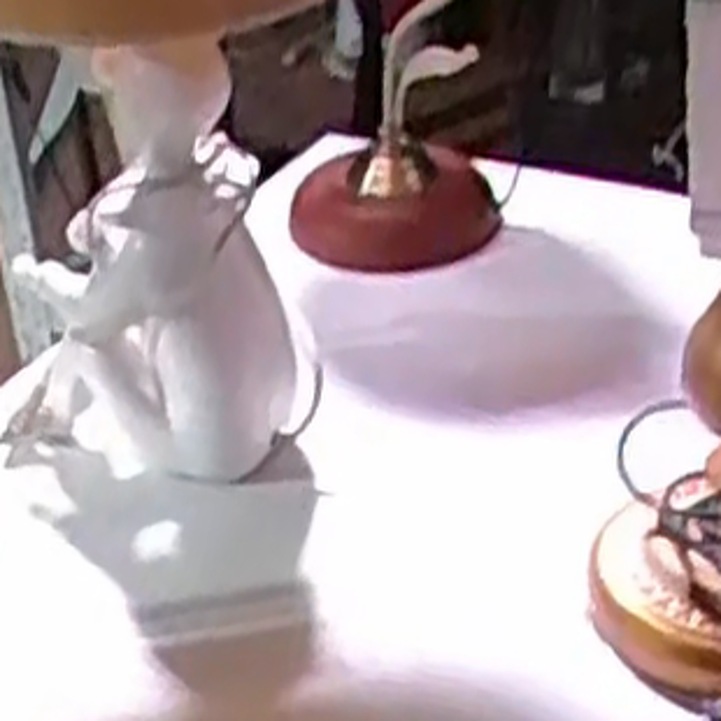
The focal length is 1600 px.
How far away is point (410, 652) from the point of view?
134.8cm

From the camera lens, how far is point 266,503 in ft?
4.167

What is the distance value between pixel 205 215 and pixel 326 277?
0.630 m

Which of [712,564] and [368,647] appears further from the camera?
[368,647]

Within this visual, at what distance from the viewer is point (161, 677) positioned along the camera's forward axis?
983mm

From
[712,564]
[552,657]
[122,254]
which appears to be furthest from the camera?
[552,657]

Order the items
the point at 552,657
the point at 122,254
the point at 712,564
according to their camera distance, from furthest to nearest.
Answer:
the point at 552,657 → the point at 122,254 → the point at 712,564

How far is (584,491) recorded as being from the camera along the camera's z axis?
1.228 meters

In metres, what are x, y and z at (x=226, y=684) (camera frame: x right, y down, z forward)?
(-0.082, 0.200, 0.972)

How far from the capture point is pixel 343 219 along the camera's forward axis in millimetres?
1870

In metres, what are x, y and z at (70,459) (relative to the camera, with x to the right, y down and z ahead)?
(-0.223, 0.076, 1.222)

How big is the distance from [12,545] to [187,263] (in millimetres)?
246

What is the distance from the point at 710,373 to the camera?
0.992 m

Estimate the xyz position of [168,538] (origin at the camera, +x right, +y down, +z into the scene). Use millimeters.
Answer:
(-139, 129, 1153)

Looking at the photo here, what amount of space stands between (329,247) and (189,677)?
92.1cm

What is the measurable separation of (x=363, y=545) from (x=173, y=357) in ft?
0.776

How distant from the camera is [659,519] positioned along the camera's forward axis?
1.056 metres

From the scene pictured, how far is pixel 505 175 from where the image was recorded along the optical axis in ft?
7.137

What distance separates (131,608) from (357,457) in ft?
1.027

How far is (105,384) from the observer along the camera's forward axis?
3.911 ft

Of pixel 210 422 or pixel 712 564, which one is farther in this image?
pixel 210 422

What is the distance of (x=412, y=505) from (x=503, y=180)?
0.953m
